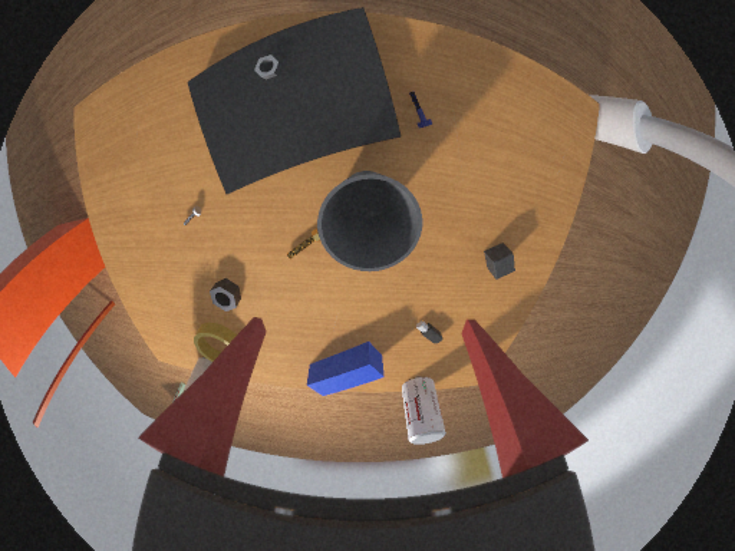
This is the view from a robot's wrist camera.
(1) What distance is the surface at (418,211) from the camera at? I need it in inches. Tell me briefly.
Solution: From the lens, the surface at (418,211) is about 6 inches away.
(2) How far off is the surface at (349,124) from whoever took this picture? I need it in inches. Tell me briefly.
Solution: In camera coordinates, the surface at (349,124) has a depth of 7 inches.
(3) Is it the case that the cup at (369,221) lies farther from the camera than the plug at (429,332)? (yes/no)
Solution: No
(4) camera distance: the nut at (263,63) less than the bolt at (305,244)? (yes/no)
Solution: Yes
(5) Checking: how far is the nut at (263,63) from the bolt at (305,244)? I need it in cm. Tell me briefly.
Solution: Measured in 3D, the distance from the nut at (263,63) to the bolt at (305,244) is 19 centimetres.
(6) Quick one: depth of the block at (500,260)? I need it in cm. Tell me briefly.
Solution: From where the picture was taken, the block at (500,260) is about 26 centimetres away.
